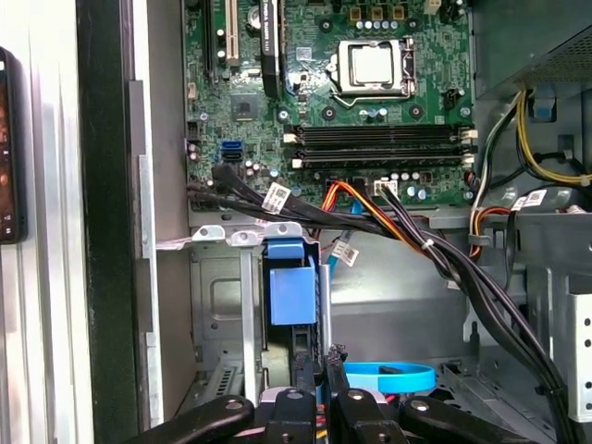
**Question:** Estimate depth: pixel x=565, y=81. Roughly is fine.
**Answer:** Approximately 29 cm.

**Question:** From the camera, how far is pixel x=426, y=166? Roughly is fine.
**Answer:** About 31 cm from the camera.

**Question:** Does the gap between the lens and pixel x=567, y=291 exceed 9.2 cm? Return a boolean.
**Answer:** True

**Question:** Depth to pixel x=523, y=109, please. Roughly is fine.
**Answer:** It's 30 cm away.

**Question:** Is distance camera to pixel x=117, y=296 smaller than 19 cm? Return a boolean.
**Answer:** True

